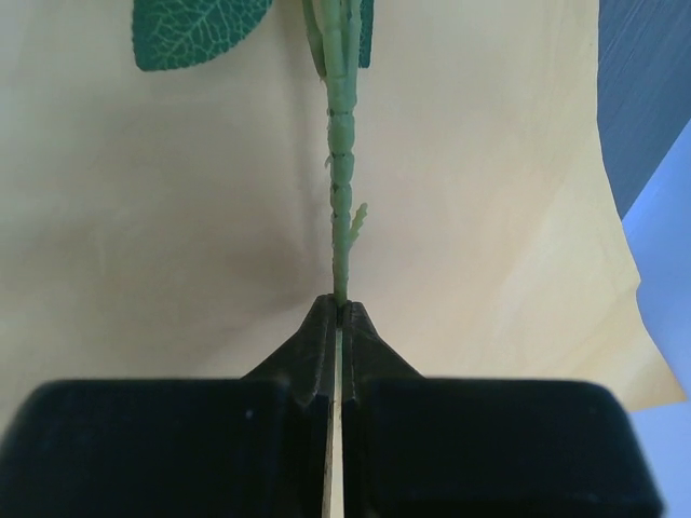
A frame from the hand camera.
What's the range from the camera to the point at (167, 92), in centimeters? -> 8.5 centimeters
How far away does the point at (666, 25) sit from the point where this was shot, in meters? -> 0.227 meters
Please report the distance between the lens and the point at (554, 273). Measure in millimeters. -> 288 millimeters
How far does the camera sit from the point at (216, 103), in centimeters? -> 9.3 centimeters
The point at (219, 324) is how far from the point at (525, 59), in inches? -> 5.9 inches
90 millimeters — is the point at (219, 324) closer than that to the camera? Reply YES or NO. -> NO
